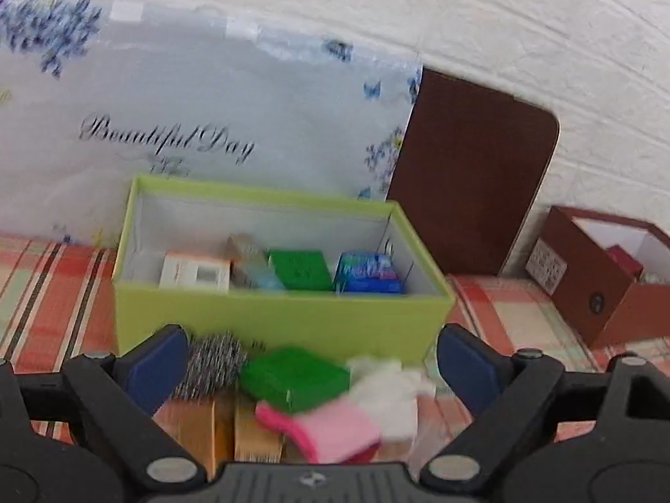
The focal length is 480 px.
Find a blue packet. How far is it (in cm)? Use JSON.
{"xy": [368, 274], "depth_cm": 45.3}
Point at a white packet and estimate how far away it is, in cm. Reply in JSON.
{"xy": [195, 273], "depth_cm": 45.1}
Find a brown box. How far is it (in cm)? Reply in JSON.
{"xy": [627, 274], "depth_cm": 46.6}
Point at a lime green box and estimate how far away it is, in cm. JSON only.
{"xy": [280, 313], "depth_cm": 35.4}
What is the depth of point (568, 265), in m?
0.565
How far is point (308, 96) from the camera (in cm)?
45.2
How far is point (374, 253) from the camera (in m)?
0.484
